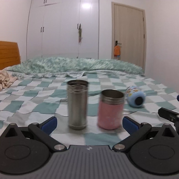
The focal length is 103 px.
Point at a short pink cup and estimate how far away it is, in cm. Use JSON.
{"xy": [110, 109], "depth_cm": 28.5}
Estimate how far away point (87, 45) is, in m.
2.112
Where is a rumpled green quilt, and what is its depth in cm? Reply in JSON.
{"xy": [76, 65], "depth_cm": 113.4}
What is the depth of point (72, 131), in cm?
29.8
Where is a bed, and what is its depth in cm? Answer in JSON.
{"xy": [35, 101], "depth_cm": 46.3}
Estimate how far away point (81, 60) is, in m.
1.185
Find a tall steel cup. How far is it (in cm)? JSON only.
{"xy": [78, 104], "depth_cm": 28.0}
